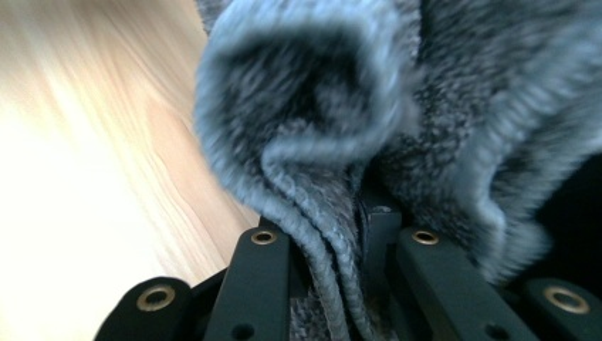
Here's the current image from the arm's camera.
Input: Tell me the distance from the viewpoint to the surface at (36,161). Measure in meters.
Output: It's roughly 0.176 m from the lens.
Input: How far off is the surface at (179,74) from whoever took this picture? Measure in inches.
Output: Roughly 7.5 in.
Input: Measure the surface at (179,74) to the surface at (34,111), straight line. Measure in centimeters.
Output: Best guess: 9.0 cm.
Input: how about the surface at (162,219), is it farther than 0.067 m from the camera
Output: yep
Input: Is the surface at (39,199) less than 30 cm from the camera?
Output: yep
